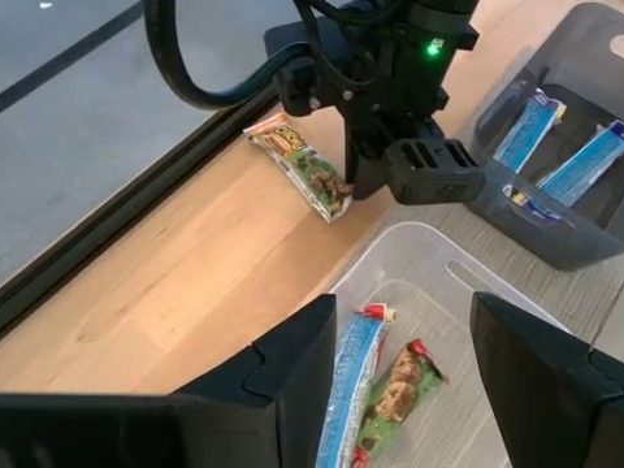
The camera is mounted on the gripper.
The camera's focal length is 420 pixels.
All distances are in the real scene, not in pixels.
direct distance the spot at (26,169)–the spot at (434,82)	58.4 inches
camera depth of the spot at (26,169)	54.5 inches
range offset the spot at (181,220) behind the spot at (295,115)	4.0 inches
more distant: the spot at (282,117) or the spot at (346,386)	the spot at (282,117)
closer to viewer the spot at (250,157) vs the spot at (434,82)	the spot at (434,82)
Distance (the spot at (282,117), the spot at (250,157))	2.0 inches
